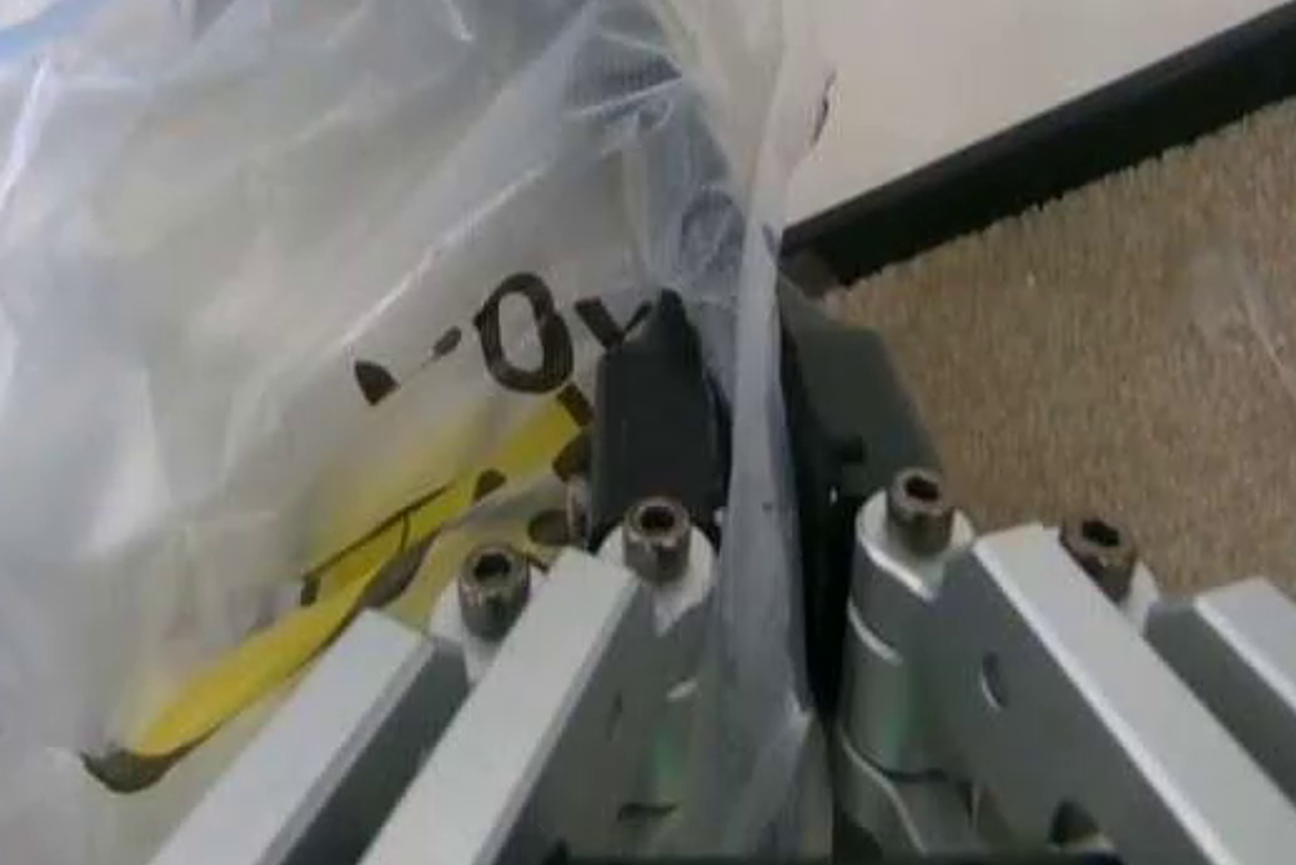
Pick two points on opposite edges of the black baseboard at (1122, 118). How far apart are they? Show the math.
Actual span ≈ 4.1 cm
Edges: (1108, 87), (1141, 160)
Span in pixels = √((1141 − 1108)² + (160 − 87)²) = 80 px
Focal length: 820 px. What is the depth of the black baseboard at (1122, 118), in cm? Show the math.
Depth = focal length × actual span / span in pixels = 820 × 4.1 / 80 = 42.0 cm
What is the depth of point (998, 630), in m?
0.077
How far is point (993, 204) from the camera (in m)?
0.472
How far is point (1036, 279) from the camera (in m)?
0.456
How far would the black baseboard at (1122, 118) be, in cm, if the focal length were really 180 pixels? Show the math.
Depth = focal length × actual span / span in pixels = 180 × 4.1 / 80 = 9.2 cm
